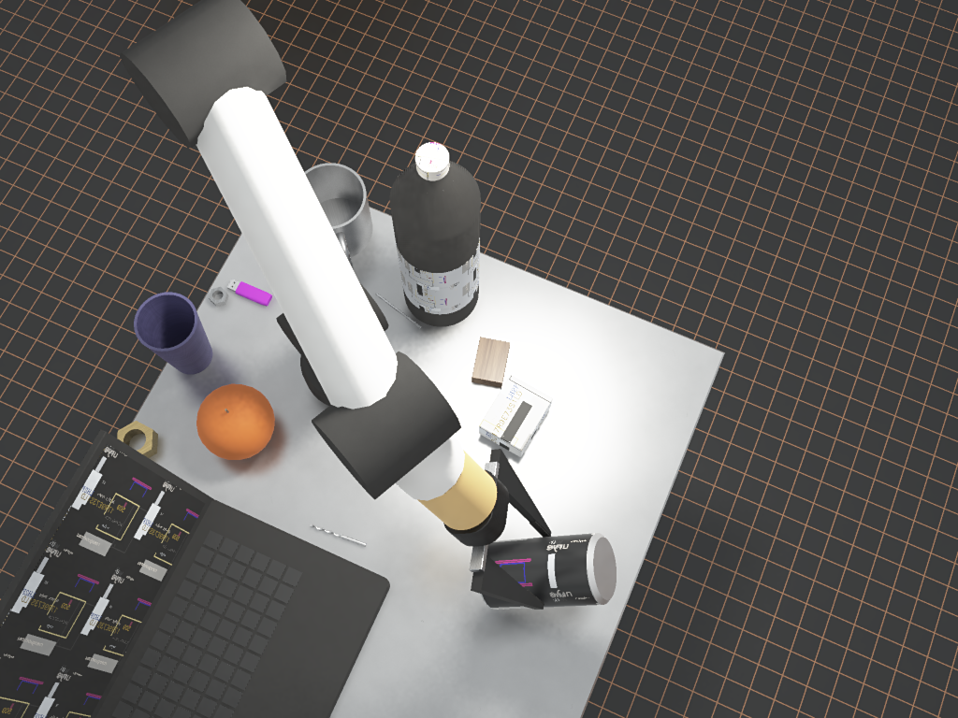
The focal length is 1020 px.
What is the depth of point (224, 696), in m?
1.046
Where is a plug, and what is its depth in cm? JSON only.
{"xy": [250, 292], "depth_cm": 119.6}
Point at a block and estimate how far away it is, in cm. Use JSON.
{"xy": [490, 362], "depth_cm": 116.0}
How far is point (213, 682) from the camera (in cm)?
105.0
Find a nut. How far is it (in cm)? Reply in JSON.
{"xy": [217, 292], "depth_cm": 119.9}
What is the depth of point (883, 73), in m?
2.073
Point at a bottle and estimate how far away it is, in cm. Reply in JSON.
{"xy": [437, 236], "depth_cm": 97.0}
